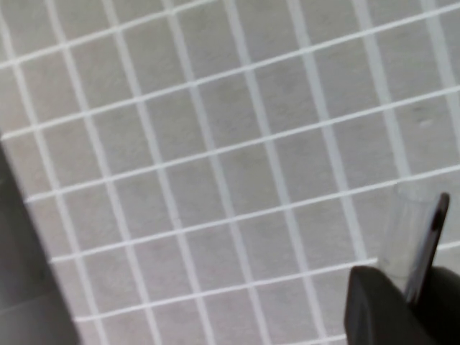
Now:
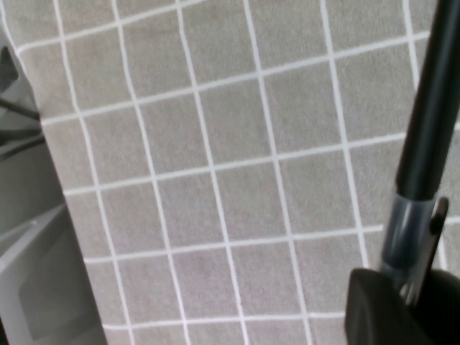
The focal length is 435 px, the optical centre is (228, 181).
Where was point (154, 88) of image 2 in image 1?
[83, 29]
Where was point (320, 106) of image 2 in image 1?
[227, 34]
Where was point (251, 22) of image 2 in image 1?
out of view
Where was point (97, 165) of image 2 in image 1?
[34, 106]
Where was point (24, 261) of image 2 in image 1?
out of view
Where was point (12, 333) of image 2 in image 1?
out of view
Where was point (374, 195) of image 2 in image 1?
[276, 107]
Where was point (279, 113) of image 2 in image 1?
[194, 43]
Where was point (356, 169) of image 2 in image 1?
[261, 86]
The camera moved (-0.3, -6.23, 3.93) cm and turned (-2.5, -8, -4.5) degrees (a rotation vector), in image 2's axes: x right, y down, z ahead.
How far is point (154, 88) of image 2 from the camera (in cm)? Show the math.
Same point in image 1: (83, 29)
Lens distortion: small
With the camera's turn undone = (83, 29) rotated by (2.5, 8, 4.5) degrees = (159, 4)
Parallax in y = 4 - 88 = -84 px
Pixels from centre = 4 - 181 = -177 px
Depth = (focal length × move down - pixels from centre × move ahead) / parallax = (435 × (-6.23) - (-177) × 3.93) / (-84) = (-2710.05 - (-695.61)) / (-84) = -2014.44 / (-84) = 24.0 cm
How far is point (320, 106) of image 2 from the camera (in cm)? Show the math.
Same point in image 1: (227, 34)
Lens distortion: small
With the camera's turn undone = (227, 34) rotated by (2.5, 8, 4.5) degrees = (301, 13)
Parallax in y = 13 - 106 = -93 px
Pixels from centre = 13 - 181 = -168 px
Depth = (focal length × move down - pixels from centre × move ahead) / parallax = (435 × (-6.23) - (-168) × 3.93) / (-93) = (-2710.05 - (-660.24)) / (-93) = -2049.81 / (-93) = 22.0 cm
